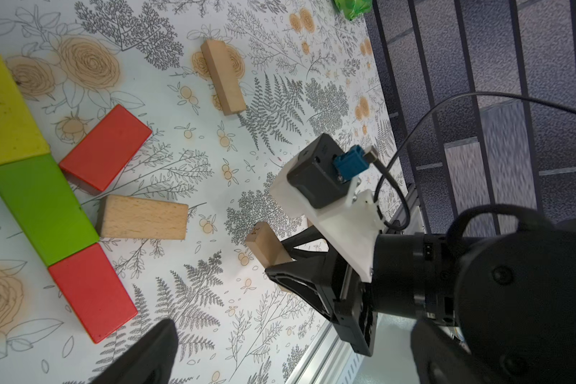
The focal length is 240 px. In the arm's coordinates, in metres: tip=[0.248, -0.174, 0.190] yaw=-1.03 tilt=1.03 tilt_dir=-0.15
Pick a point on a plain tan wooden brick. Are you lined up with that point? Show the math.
Plain tan wooden brick: at (130, 218)
Going straight down, the gripper lands at: (149, 291)
Offset right in the image ≈ -0.030 m
Offset up in the image ≈ 0.053 m
Image right, in the arm's axes = (cos(yaw), sin(yaw)) = (cos(-1.03), sin(-1.03)) = (0.515, -0.857)
Image up, in the arm's axes = (-sin(yaw), cos(yaw)) = (0.857, 0.515)
Move = offset right × image right + offset up × image up = -0.030 × (0.515, -0.857) + 0.053 × (0.857, 0.515) = (0.030, 0.053) m
New position = tip + move = (0.248, -0.174) + (0.030, 0.053) = (0.278, -0.121) m
Distance to move = √(0.030² + 0.053²) = 0.061 m
Lined up (within 0.02 m)? 0.061 ≥ 0.02, so no
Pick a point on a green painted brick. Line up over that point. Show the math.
Green painted brick: at (30, 183)
Going straight down, the gripper lands at: (149, 291)
Offset right in the image ≈ -0.085 m
Offset up in the image ≈ 0.067 m
Image right, in the arm's axes = (cos(yaw), sin(yaw)) = (cos(-1.03), sin(-1.03)) = (0.515, -0.857)
Image up, in the arm's axes = (-sin(yaw), cos(yaw)) = (0.857, 0.515)
Move = offset right × image right + offset up × image up = -0.085 × (0.515, -0.857) + 0.067 × (0.857, 0.515) = (0.014, 0.107) m
New position = tip + move = (0.248, -0.174) + (0.014, 0.107) = (0.262, -0.067) m
Distance to move = √(0.014² + 0.107²) = 0.108 m
Lined up before moving (within 0.02 m)? 0.108 ≥ 0.02, so no
